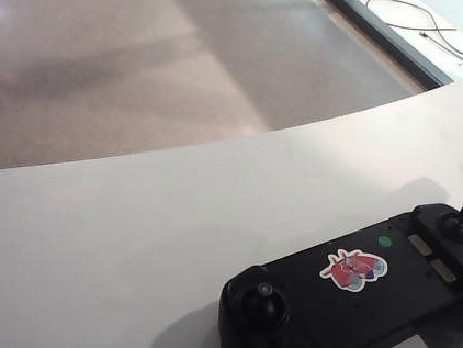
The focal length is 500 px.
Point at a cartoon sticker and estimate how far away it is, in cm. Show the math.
Position in the image: (352, 268)
Endpoints: (330, 262), (378, 278)
Size in pixels = sqrt((378 - 330)^2 + (278 - 262)^2) = 51 px
Real size: about 3.5 cm
Distance from the camera = focal length * real size / size in pixels = 500 * 3.5 / 51 = 34.3 cm
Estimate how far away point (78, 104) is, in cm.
145.7
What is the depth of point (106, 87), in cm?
154.3
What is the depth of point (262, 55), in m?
1.864
